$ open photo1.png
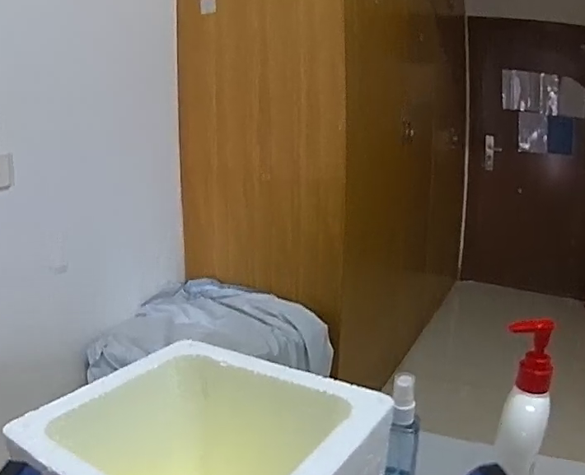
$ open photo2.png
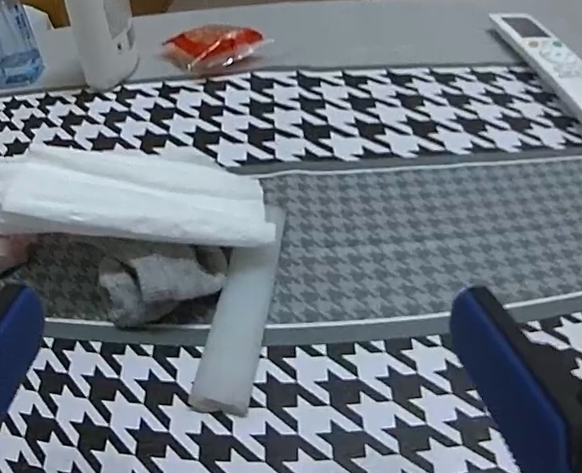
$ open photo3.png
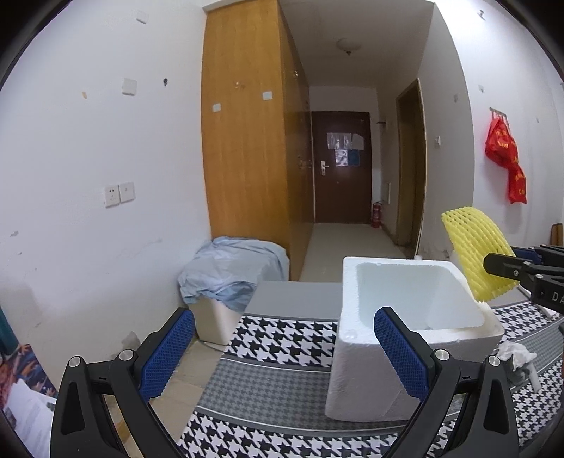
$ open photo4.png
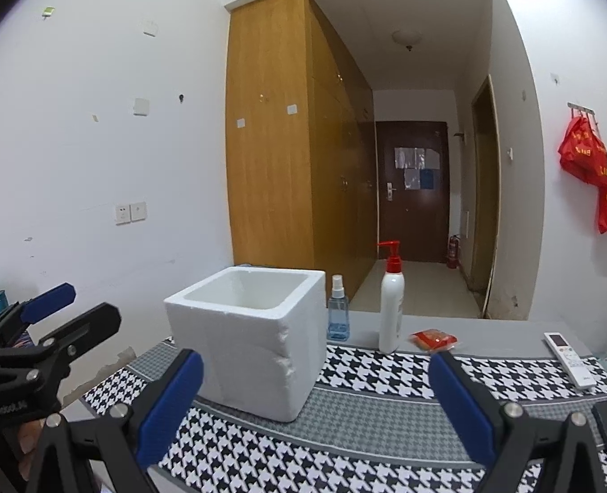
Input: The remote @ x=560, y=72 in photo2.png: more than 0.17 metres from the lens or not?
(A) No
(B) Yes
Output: (B) Yes
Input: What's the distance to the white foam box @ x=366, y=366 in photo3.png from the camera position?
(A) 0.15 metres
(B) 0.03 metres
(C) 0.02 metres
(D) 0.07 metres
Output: (A) 0.15 metres
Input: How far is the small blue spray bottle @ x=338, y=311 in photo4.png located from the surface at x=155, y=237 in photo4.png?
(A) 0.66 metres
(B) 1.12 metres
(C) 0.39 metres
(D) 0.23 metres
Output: (B) 1.12 metres
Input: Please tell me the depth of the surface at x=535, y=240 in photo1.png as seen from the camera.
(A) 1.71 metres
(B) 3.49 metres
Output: (B) 3.49 metres
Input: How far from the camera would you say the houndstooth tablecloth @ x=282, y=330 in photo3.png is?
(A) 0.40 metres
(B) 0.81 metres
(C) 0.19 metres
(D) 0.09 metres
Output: (A) 0.40 metres
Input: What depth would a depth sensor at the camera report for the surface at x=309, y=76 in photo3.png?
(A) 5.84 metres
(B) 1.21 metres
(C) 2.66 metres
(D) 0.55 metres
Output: (C) 2.66 metres
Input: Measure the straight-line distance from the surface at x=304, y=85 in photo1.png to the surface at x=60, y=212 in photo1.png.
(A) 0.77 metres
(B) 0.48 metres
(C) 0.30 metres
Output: (A) 0.77 metres
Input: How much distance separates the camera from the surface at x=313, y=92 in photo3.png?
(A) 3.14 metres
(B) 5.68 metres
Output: (A) 3.14 metres
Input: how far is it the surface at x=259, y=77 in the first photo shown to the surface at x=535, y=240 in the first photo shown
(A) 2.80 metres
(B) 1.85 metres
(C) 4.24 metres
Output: (A) 2.80 metres
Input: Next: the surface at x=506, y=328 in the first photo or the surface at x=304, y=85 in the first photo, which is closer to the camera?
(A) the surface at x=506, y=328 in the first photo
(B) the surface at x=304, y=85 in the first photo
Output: (B) the surface at x=304, y=85 in the first photo
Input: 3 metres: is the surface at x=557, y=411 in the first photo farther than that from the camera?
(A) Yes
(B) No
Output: (B) No
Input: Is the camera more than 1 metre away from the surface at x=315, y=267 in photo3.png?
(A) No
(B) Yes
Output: (B) Yes
